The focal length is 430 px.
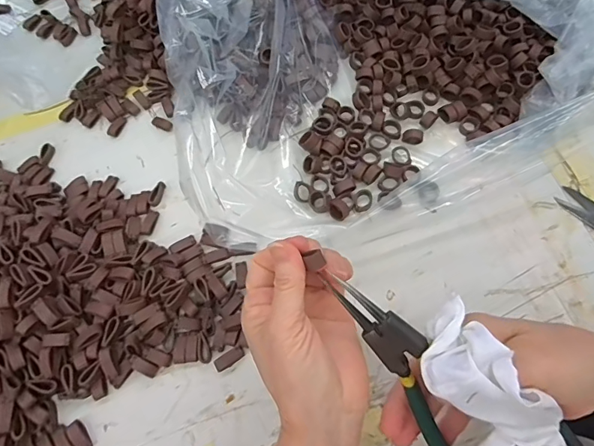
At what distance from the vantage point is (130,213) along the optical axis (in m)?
0.409

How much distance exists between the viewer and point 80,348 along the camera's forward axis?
36.5 centimetres

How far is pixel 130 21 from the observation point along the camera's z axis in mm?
438

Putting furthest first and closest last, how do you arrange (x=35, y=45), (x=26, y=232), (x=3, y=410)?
(x=35, y=45)
(x=26, y=232)
(x=3, y=410)

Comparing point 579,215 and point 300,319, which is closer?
point 300,319

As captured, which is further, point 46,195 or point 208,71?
point 46,195

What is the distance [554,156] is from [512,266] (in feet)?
0.373

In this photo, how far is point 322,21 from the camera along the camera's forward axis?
1.394 ft

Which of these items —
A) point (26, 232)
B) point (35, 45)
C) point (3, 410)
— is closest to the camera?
point (3, 410)

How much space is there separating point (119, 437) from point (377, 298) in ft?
0.742

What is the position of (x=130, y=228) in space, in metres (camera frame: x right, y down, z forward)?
(-0.152, 0.002, 0.405)

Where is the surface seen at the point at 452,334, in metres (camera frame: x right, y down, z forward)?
(0.088, 0.060, 0.251)

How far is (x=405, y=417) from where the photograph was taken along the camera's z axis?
0.284 m

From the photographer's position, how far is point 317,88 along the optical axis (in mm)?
424

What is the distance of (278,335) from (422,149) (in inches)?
9.60

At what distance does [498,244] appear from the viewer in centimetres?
37.4

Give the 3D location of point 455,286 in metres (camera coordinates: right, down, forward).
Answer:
(0.131, 0.050, 0.365)

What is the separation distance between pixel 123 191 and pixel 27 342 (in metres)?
0.144

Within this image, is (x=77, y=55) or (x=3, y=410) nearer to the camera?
(x=3, y=410)

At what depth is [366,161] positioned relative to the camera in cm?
41.1

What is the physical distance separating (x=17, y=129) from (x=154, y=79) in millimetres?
156

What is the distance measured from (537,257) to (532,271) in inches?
0.52

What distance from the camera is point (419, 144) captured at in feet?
1.330
